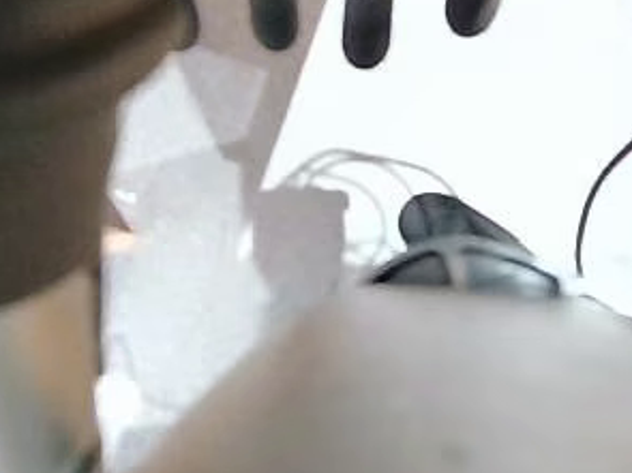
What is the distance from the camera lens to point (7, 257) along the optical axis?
0.07 metres

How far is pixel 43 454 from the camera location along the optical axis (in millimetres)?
87

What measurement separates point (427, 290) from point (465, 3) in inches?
2.88

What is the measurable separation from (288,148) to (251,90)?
0.210ft

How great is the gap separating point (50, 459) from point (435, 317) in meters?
0.06

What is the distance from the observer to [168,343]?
0.64 m

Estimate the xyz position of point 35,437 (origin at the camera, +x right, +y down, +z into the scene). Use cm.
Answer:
(-3.5, 2.5, 8.3)

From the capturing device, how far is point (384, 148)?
623 millimetres

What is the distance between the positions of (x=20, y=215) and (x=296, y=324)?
0.06 m

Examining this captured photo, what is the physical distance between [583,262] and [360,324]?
22.12 inches

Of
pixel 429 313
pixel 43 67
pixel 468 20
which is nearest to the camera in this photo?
pixel 43 67

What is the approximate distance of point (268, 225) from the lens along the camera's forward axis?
63.7 cm

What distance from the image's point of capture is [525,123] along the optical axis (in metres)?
0.61

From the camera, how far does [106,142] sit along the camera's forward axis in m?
0.07

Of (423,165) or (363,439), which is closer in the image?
(363,439)

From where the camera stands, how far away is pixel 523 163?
2.013 feet

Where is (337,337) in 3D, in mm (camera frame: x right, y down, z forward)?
(3, 15, 101)

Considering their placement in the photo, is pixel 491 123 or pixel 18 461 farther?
pixel 491 123

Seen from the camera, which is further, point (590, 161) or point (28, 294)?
point (590, 161)

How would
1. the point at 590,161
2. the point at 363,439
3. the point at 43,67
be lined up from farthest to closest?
1. the point at 590,161
2. the point at 363,439
3. the point at 43,67

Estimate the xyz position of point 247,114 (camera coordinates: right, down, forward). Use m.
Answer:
(-0.064, -0.115, 0.625)

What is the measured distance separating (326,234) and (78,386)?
1.805ft

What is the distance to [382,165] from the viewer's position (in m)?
0.62
